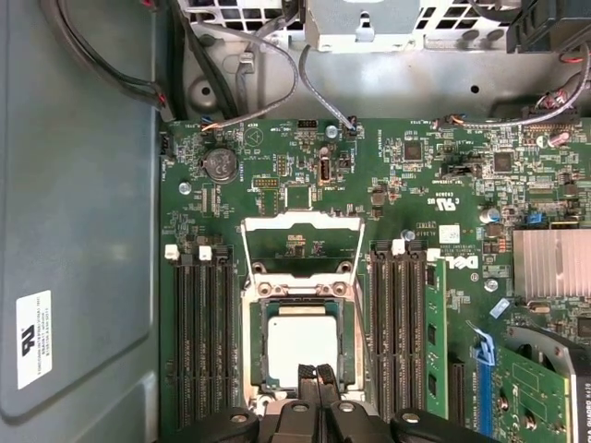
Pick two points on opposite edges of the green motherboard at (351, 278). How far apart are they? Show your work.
Actual size ≈ 26.4 cm
Edge pixels: (160, 277), (585, 281)
Size in the image = √((585 - 160)² + (281 - 277)²) = 425 px
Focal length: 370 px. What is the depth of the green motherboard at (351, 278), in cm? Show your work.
Distance = focal length × actual size / size in the image = 370 × 26.4 / 425 = 23.0 cm
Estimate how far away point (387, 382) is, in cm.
22.7
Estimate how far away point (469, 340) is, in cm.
23.0
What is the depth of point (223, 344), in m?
0.228
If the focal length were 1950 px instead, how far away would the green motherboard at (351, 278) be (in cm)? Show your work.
Distance = focal length × actual size / size in the image = 1950 × 26.4 / 425 = 121.1 cm
